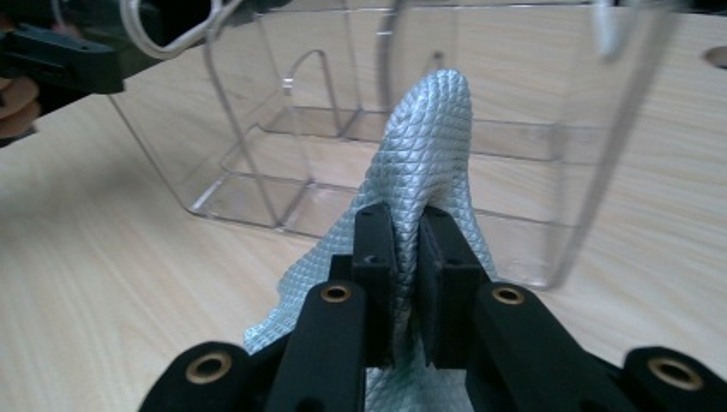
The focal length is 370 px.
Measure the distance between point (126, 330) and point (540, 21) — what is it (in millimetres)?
471

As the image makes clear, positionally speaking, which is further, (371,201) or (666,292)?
(666,292)

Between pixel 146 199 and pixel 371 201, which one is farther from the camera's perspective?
pixel 146 199

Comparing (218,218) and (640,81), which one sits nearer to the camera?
(218,218)

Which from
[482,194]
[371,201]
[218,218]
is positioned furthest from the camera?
[218,218]

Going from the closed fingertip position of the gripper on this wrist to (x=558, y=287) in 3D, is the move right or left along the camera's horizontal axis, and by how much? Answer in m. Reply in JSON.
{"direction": "right", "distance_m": 0.089}

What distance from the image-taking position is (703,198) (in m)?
0.209

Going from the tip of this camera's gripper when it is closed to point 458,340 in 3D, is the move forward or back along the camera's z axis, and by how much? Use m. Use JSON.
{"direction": "back", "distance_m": 0.039}

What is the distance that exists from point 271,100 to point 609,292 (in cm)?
32.0

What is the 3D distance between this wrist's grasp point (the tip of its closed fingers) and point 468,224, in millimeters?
25

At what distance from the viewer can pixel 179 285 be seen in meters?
0.223

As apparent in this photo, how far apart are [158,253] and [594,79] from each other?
0.362m

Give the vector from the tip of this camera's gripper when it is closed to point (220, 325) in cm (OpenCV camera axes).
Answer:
(-8.6, 5.8, 8.7)

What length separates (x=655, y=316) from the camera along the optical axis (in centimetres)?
16.8

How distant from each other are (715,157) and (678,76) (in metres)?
0.103

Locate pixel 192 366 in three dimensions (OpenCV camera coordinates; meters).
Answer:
(-0.025, 0.024, 0.054)

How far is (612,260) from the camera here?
0.191 metres

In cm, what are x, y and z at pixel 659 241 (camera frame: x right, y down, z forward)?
(15.6, 1.9, 19.5)

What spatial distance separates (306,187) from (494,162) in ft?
0.438

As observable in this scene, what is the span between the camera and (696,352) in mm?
155

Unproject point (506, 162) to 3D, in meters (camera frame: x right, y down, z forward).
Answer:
(0.099, -0.030, 0.255)

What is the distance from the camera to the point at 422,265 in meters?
0.085

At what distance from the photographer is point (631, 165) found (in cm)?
23.6

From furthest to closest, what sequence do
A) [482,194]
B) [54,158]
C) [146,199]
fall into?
[54,158]
[146,199]
[482,194]

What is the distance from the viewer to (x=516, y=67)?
1.129ft

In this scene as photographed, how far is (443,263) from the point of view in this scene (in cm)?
7.2

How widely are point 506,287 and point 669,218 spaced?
0.196 meters
